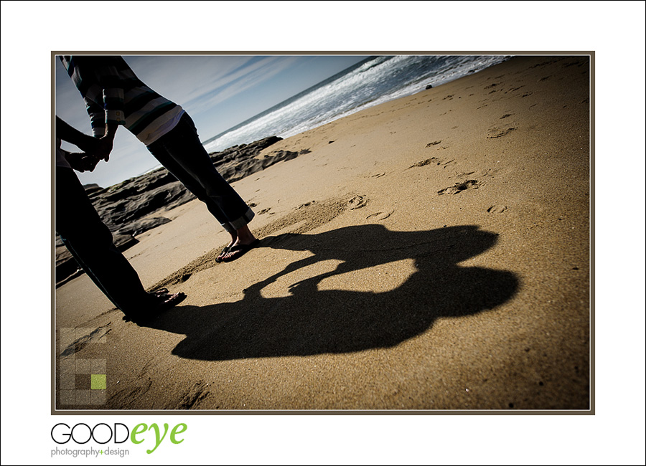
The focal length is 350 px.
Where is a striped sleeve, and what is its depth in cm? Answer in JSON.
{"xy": [112, 89], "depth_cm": 199.5}
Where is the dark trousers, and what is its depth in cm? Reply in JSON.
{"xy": [95, 246], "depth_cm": 194.9}
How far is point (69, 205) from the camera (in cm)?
181.9
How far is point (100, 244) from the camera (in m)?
1.968
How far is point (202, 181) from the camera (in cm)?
249.5
